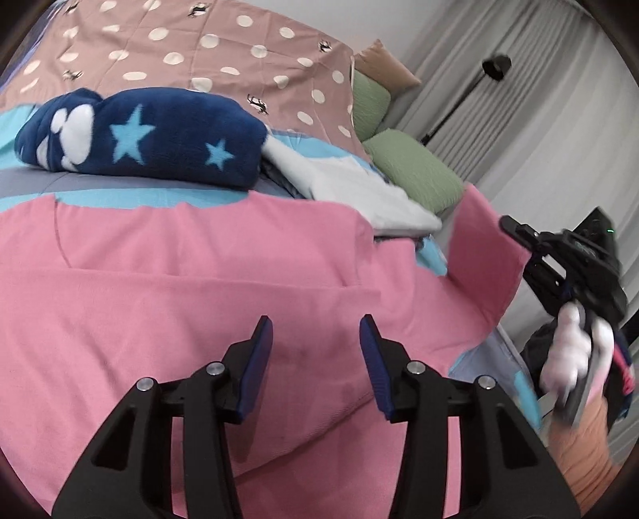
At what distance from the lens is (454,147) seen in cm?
103.2

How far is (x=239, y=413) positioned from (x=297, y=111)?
2.961ft

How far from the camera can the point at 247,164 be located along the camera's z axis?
0.205 meters

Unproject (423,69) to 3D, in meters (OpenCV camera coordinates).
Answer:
(0.647, -1.153, 1.060)

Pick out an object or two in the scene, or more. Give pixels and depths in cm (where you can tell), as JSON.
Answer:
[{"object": "navy star blanket", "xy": [152, 136], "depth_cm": 16.2}, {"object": "dotted cover", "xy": [220, 52]}, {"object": "bed", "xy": [120, 200], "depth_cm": 14.4}, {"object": "pink garment", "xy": [192, 304], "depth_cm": 12.2}]

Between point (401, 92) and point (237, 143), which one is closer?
point (237, 143)

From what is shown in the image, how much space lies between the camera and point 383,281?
0.223 metres

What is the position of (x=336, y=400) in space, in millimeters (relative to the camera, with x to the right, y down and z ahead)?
(11, 82, 125)

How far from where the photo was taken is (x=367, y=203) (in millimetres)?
253

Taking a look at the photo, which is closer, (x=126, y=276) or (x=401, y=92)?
(x=126, y=276)

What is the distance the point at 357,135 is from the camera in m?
1.160

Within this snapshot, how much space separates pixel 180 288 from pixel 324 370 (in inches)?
3.80

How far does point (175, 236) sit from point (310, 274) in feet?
0.329

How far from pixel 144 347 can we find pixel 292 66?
3.373ft

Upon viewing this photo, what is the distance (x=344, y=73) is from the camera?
3.002ft

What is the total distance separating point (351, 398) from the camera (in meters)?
0.129

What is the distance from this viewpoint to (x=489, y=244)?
0.755ft

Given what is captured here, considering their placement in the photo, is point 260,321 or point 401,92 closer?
point 260,321
